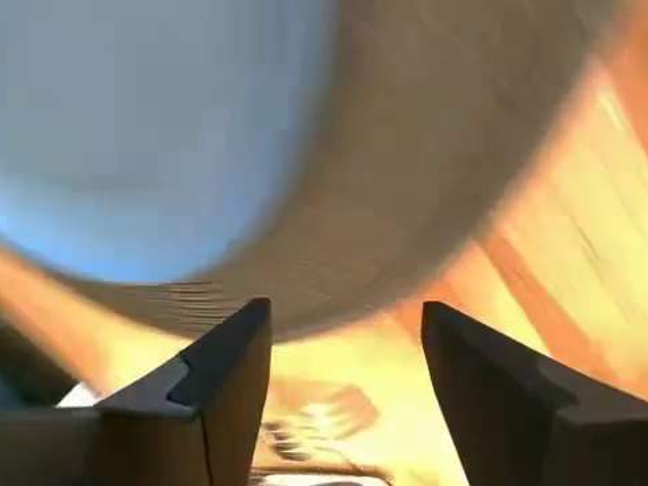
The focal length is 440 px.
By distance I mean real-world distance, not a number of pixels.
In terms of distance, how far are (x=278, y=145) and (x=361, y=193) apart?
0.029 meters

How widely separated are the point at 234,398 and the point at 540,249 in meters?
0.095

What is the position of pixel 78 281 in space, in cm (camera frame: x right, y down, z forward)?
(-14.3, 2.2, 24.9)

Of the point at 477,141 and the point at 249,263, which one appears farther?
the point at 249,263

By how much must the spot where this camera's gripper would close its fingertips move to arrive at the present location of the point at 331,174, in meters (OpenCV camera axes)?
(-0.005, -0.040, 0.025)

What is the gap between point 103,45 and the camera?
13.4 cm

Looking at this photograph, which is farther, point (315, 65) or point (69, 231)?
point (69, 231)

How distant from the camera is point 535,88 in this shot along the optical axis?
98 mm

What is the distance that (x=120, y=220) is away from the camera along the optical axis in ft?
0.632

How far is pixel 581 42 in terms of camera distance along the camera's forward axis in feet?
0.295

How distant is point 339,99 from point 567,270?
0.079 meters

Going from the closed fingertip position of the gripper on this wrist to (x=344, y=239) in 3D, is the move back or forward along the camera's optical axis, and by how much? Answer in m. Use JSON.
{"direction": "forward", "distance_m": 0.040}

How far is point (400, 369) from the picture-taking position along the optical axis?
0.603ft

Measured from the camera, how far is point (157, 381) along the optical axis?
0.210 ft

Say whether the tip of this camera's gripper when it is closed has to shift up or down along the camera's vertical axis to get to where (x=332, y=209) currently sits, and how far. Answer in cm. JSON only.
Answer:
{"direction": "up", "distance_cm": 3.0}

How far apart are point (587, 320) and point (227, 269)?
13.2 cm

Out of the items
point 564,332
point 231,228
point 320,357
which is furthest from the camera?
point 320,357

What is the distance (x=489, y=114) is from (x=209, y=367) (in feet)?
0.278

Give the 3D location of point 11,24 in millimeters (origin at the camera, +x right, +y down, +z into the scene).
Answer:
(-106, -74, 144)

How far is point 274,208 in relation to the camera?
0.498 ft

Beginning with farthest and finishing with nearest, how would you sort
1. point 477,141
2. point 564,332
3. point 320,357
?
point 320,357, point 564,332, point 477,141

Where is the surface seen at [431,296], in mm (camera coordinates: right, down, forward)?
(37, 18, 152)

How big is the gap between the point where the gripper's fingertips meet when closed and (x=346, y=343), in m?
0.082

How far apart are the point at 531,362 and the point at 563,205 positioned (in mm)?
55

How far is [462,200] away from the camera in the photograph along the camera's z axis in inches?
4.84

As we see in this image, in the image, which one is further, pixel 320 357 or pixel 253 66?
pixel 320 357

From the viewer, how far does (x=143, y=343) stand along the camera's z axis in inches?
10.64
